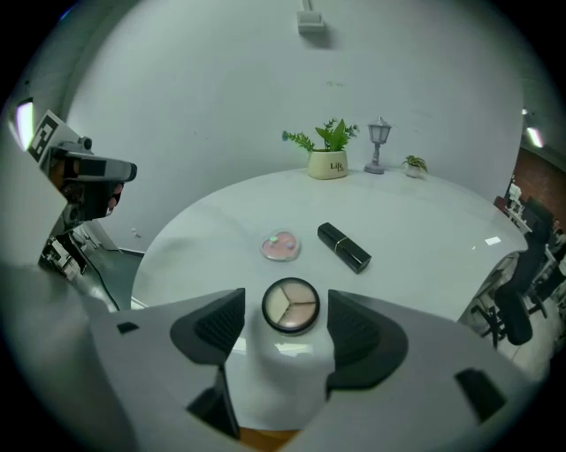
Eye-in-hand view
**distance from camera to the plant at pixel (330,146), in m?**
0.352 meters.

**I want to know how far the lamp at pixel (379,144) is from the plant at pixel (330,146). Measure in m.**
0.190 meters.

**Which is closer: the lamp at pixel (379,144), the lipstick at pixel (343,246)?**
The lipstick.

